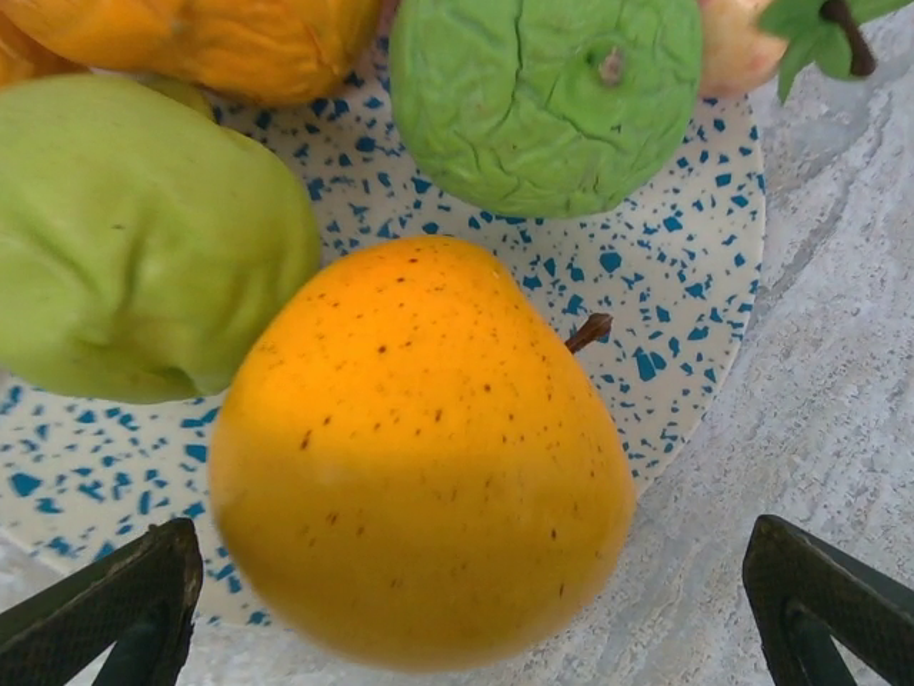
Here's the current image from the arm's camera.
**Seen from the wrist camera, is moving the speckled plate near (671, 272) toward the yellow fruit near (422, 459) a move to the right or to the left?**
Left.

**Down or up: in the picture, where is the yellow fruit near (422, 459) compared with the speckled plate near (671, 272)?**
Down.

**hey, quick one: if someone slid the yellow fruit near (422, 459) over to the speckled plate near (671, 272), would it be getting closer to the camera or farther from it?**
Farther.

